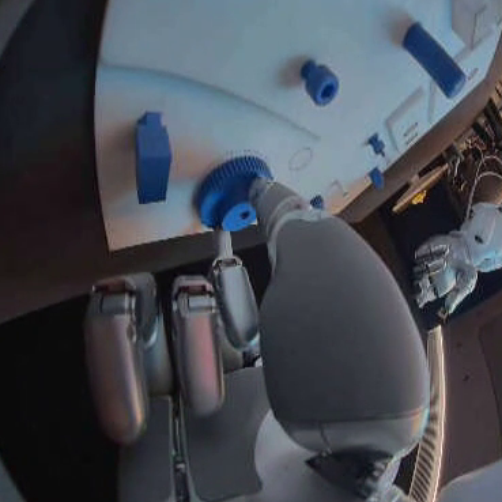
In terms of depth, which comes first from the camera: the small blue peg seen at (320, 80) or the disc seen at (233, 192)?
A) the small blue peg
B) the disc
A
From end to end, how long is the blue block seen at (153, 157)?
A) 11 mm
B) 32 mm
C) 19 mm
B
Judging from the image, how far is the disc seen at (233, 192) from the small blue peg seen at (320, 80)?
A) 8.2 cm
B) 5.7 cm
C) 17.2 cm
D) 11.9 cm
A
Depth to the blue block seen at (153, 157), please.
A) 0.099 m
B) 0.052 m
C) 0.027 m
B
